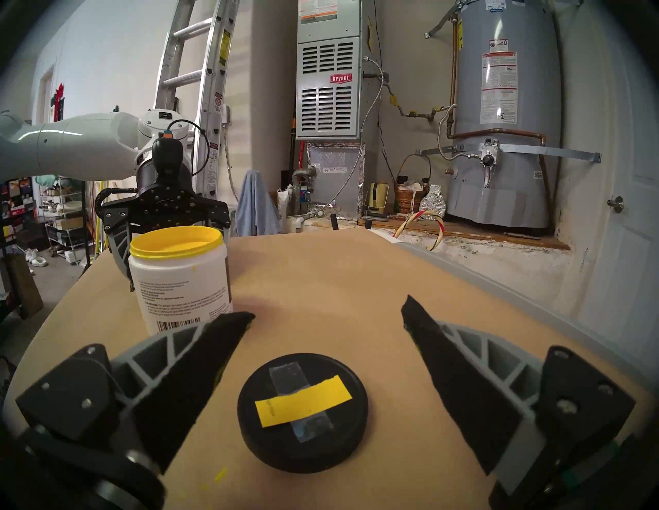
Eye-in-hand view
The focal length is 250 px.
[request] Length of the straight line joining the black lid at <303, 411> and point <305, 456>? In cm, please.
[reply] about 2.5 centimeters
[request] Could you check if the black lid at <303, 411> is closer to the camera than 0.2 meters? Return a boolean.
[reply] true
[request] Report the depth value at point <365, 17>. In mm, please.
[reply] about 1110 millimeters
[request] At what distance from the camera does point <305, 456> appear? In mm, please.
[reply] about 103 millimeters
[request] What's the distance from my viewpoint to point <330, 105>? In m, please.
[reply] about 1.248 meters
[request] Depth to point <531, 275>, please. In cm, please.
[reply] about 114.6 centimeters
